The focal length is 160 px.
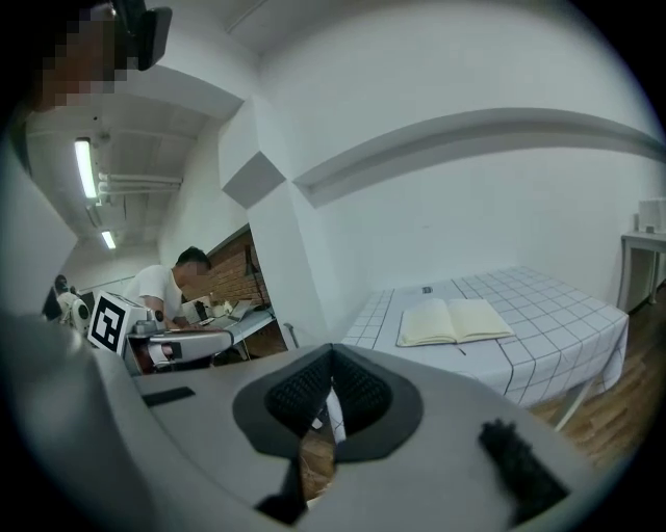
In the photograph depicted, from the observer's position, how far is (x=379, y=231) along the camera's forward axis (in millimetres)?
788

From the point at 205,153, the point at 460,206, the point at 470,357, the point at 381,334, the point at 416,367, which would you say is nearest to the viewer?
the point at 416,367

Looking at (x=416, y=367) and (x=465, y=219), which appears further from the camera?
(x=465, y=219)

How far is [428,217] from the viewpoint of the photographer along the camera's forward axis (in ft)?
2.205

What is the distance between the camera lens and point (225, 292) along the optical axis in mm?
1626

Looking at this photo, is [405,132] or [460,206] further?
[460,206]

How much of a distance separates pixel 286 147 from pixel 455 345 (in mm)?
1108

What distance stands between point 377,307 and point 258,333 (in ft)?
4.686

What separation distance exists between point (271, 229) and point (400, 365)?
920 millimetres

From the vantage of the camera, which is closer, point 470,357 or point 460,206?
point 470,357

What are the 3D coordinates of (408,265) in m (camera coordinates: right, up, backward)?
(0.373, 0.006, -0.761)

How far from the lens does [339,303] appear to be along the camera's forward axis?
0.950m

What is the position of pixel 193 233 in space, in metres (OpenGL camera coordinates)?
(-1.784, 0.419, -1.548)

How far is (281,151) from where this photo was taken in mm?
733

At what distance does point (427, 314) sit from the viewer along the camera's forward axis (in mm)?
444

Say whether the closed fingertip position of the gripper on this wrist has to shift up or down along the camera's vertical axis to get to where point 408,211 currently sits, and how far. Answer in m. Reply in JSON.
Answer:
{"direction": "up", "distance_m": 0.324}

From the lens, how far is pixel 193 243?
159.5 centimetres

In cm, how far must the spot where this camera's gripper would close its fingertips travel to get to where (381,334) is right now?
39.8

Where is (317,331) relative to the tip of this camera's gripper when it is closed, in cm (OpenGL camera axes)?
(-9.3, -32.1, -74.8)

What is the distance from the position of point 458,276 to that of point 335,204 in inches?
29.77

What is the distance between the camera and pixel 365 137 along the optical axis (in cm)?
56.6

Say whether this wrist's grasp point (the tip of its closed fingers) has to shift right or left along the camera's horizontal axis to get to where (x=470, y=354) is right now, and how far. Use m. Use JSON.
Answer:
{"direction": "right", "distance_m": 0.293}

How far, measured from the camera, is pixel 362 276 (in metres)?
0.880

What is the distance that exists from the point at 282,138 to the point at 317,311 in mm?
1002

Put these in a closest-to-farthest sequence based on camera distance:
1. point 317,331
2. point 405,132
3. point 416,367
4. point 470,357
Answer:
1. point 416,367
2. point 470,357
3. point 405,132
4. point 317,331

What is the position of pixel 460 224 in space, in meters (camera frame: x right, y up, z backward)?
(0.589, 0.197, -0.613)

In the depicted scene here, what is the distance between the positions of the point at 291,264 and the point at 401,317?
1.962 ft
